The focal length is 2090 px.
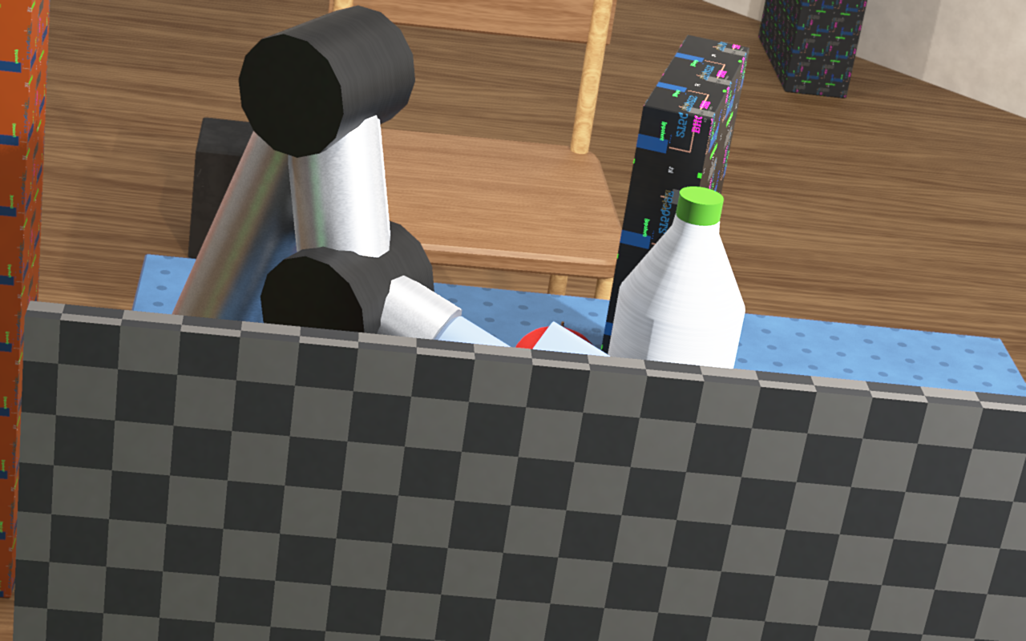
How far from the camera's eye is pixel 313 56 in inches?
52.00

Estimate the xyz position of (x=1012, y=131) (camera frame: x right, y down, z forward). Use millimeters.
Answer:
(1185, -447, 4961)

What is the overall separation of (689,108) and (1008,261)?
110.44 inches

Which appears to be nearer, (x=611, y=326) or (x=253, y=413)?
(x=253, y=413)

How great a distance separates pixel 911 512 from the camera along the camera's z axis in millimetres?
1258

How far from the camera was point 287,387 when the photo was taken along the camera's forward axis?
1197 mm

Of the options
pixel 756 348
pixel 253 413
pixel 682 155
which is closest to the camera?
pixel 253 413

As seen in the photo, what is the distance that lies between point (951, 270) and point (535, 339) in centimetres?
256.7

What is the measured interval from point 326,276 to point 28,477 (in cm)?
23.7

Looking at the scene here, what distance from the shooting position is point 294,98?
133.9 centimetres

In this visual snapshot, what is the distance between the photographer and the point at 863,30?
5288 millimetres

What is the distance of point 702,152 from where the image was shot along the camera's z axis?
1570 mm

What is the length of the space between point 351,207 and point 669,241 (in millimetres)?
222

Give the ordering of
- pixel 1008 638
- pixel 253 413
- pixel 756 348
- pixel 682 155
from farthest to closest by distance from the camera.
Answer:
pixel 756 348, pixel 682 155, pixel 1008 638, pixel 253 413

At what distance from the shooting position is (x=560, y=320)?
193.0 centimetres

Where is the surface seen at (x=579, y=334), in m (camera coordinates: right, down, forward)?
(0.056, 0.012, 1.755)

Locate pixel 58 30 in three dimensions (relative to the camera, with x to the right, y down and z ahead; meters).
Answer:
(-1.021, -0.652, 4.700)

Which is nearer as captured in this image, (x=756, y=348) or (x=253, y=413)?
(x=253, y=413)

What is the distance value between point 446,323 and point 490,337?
0.100 feet

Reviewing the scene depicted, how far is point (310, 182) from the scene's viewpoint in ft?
4.45

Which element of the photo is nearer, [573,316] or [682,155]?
[682,155]

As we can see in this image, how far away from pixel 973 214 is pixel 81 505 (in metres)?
3.47

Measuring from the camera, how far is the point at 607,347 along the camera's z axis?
5.430 feet
